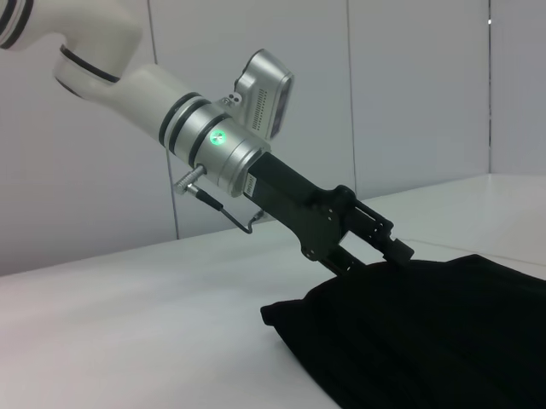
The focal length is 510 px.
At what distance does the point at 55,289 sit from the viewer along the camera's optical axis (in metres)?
0.640

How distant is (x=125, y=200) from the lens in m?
0.860

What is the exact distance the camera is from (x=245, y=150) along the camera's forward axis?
0.454 m

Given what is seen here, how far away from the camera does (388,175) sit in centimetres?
113.9

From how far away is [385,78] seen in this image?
3.603 ft

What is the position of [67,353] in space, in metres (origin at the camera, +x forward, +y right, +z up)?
(0.453, -0.183, -0.128)

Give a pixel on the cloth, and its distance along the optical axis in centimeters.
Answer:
[426,333], 41.1 centimeters

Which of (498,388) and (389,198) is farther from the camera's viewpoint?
(389,198)

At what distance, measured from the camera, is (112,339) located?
473mm

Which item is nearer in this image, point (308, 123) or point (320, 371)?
point (320, 371)

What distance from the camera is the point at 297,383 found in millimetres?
365

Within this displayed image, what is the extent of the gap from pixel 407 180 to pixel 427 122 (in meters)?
0.139

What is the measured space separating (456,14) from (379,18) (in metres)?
0.221

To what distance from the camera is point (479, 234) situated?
28.52 inches

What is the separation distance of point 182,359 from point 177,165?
0.524m

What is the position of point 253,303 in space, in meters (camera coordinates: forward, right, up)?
(0.532, -0.025, -0.101)

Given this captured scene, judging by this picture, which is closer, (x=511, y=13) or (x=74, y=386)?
(x=74, y=386)

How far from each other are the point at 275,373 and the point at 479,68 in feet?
3.483
